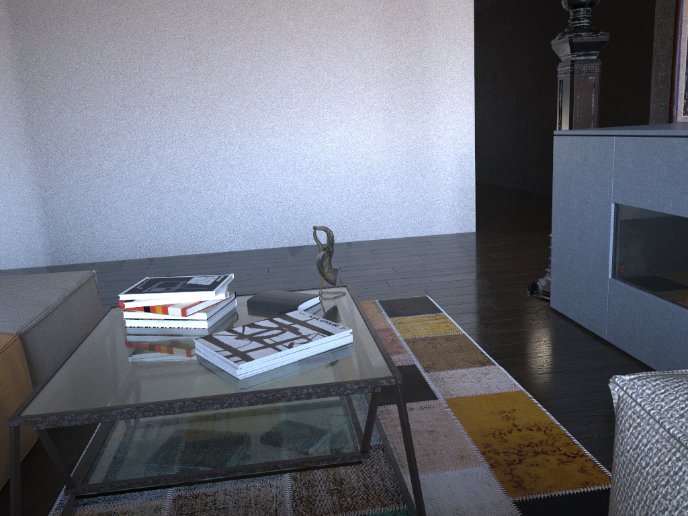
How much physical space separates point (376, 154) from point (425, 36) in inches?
38.0

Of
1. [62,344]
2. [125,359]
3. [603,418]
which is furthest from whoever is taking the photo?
[62,344]

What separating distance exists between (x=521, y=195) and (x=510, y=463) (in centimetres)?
587

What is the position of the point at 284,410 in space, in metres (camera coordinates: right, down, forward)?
(-0.16, 0.39, 1.55)

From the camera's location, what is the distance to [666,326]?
201 centimetres

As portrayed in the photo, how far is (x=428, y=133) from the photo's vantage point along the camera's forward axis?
4.74m

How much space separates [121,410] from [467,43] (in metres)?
4.25

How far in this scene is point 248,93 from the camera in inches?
177

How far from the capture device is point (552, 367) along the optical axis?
220 cm

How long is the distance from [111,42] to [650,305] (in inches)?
155

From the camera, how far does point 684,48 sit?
4816mm

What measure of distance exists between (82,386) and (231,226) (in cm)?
350

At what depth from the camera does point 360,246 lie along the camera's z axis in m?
4.61

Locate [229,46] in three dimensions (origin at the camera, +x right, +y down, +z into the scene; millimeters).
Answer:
(-849, -1599, 4413)

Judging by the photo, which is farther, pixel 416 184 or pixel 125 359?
pixel 416 184

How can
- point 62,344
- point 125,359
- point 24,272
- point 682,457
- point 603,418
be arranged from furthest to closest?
1. point 24,272
2. point 62,344
3. point 603,418
4. point 125,359
5. point 682,457

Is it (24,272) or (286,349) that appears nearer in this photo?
(286,349)

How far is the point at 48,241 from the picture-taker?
4535 mm

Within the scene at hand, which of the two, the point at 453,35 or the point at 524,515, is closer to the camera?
the point at 524,515

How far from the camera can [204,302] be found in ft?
5.28

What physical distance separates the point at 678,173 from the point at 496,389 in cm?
91

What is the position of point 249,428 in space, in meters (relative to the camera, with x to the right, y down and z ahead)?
(-0.23, 0.41, 1.47)

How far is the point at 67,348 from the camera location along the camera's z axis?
2180mm
